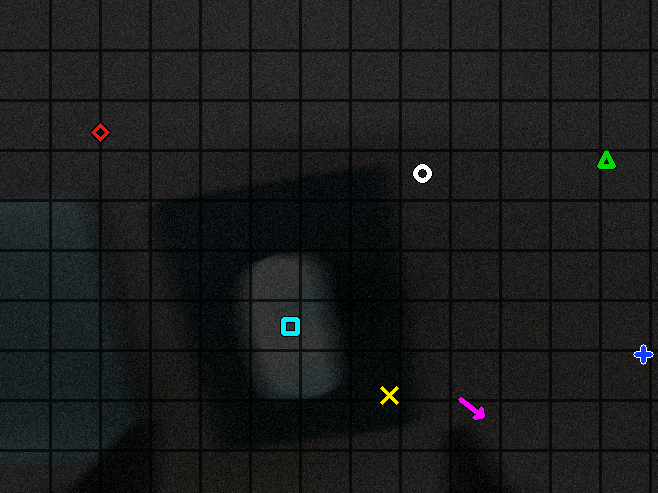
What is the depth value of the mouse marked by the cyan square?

I'd estimate 13.9 inches.

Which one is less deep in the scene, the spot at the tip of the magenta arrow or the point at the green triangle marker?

The point at the green triangle marker, by the look of it.

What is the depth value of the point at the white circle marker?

12.6 inches, roughly.

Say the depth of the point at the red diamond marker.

Approximately 12.4 inches.

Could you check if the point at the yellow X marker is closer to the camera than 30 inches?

yes

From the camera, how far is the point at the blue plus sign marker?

That's 14.3 inches.

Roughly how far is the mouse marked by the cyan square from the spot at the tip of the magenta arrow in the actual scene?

The distance is about 6.7 inches.

